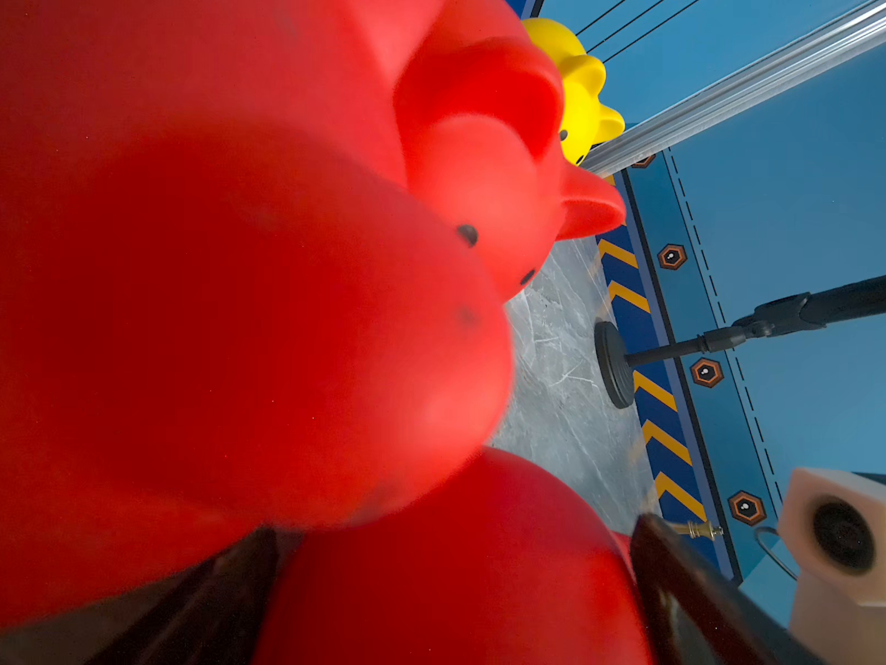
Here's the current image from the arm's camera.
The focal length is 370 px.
With depth held fixed, what translation aligns the gripper with the yellow piggy bank at pixel (595, 123)? right 0.101 meters, up 0.090 meters
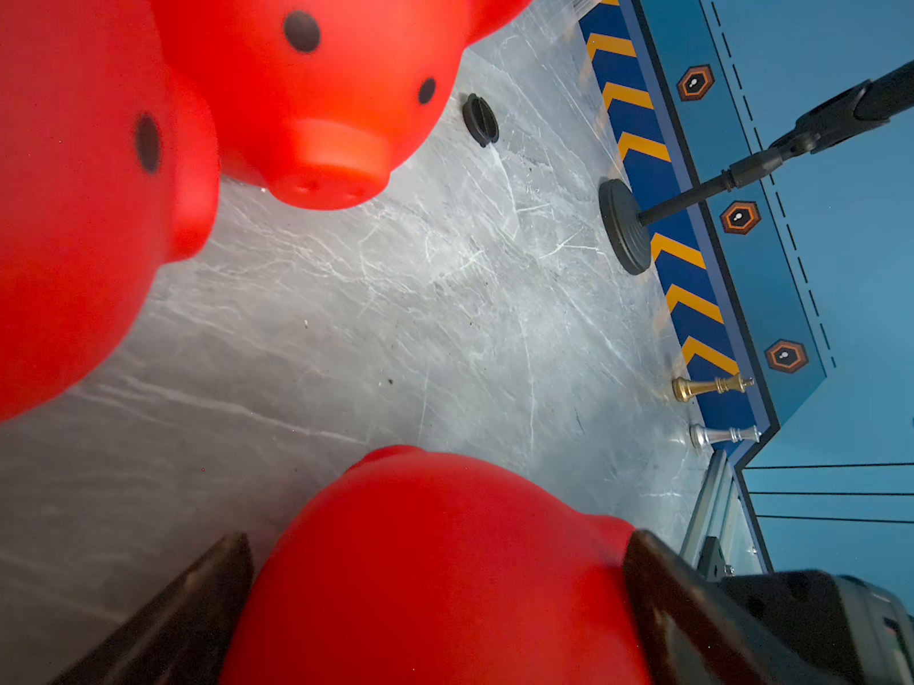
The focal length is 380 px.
With depth held fixed, what translation aligns the gripper with the snout at pixel (328, 162)? left 0.030 meters, up 0.081 meters
